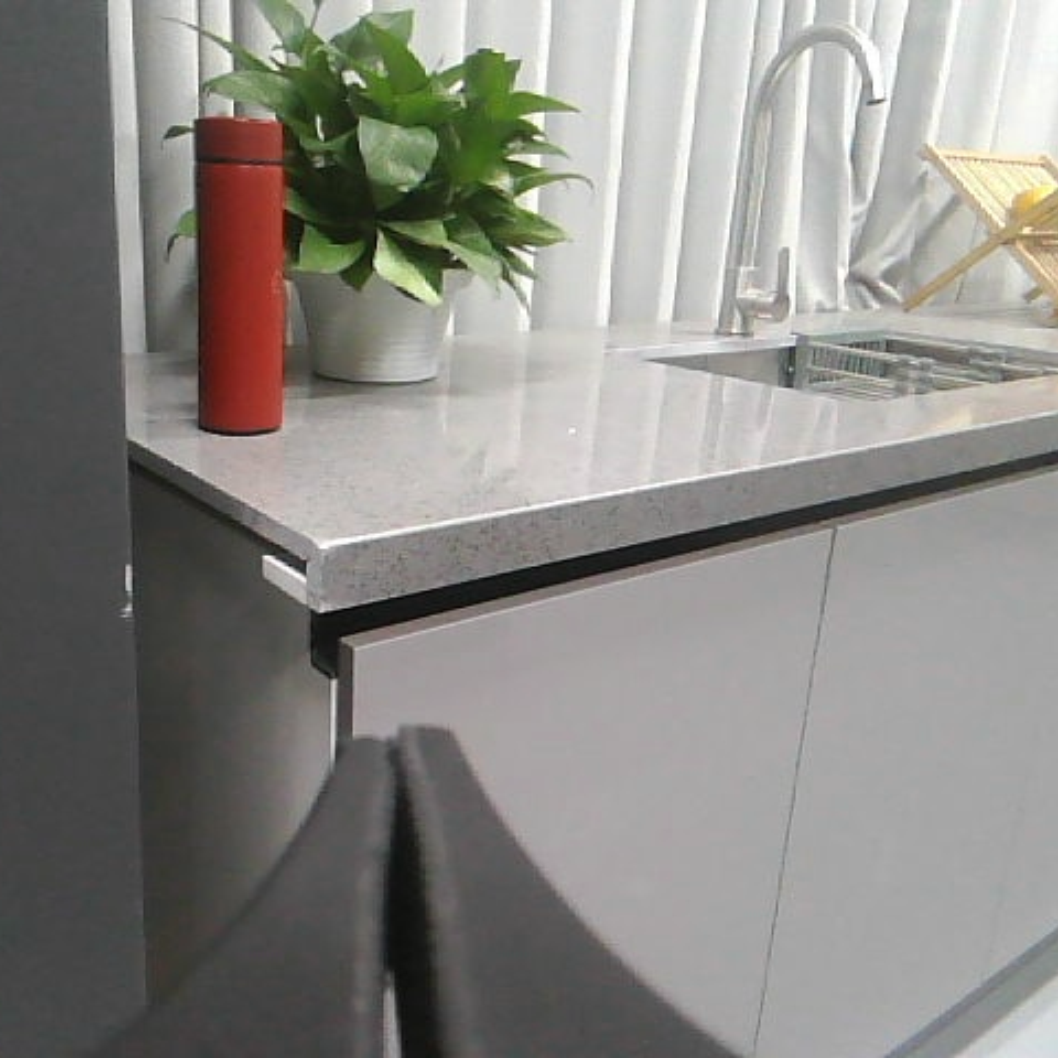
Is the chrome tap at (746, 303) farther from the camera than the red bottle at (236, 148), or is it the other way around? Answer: chrome tap
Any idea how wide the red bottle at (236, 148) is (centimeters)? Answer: 6.1
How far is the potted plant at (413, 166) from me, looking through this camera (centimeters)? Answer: 91.6
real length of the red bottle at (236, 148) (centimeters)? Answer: 22.9
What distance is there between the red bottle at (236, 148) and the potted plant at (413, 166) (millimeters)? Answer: 198
